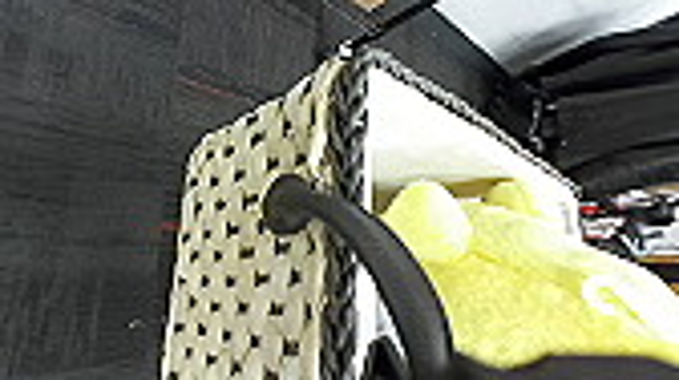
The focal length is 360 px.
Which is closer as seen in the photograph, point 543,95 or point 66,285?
point 66,285

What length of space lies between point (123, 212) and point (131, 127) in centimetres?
17.0

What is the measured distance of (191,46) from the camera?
825mm

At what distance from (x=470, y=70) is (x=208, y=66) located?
55.67 inches

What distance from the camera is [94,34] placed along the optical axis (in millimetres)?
687

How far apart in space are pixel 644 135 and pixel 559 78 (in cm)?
38.1

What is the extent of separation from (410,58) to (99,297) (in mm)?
1311

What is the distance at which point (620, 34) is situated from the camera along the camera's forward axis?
1.308m

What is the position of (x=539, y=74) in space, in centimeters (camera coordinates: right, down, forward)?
(86.6, -53.0, 152.4)

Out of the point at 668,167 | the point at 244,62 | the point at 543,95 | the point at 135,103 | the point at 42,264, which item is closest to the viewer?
the point at 42,264

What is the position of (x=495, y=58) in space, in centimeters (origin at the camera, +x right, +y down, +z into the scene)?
(77.8, -68.7, 175.0)

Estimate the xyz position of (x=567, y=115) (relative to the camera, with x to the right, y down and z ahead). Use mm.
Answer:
(853, -311, 1319)

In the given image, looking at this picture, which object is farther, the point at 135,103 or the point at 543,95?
the point at 543,95

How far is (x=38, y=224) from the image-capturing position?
59.0 centimetres

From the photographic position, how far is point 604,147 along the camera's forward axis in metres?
1.225

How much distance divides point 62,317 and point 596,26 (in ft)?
6.664

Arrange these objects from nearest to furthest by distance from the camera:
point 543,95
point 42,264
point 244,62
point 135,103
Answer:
point 42,264
point 135,103
point 244,62
point 543,95

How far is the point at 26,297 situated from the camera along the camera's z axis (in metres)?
0.567

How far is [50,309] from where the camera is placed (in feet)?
1.923

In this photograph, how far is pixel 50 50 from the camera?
633 millimetres

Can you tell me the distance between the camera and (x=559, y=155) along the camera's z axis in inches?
51.34

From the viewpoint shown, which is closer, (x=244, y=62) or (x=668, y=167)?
(x=244, y=62)

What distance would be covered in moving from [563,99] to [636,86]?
8.33 inches
